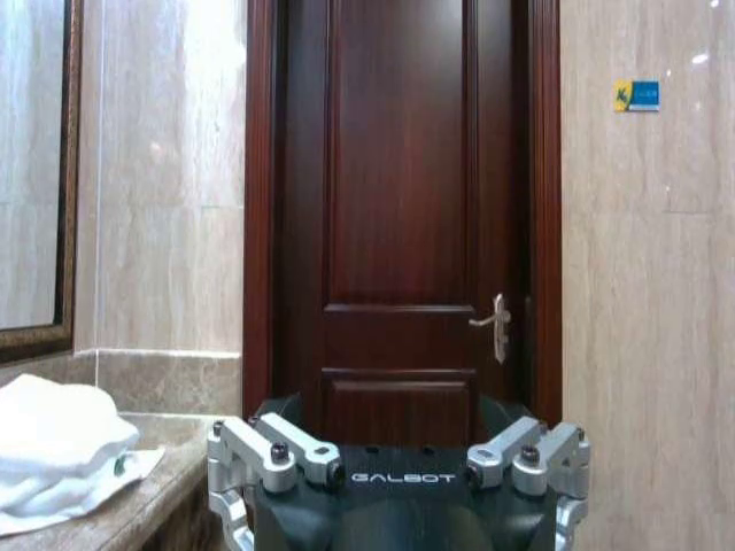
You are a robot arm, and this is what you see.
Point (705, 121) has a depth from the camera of 39 in.
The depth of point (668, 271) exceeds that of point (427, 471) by 34 in.
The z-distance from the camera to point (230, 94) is 39 in.
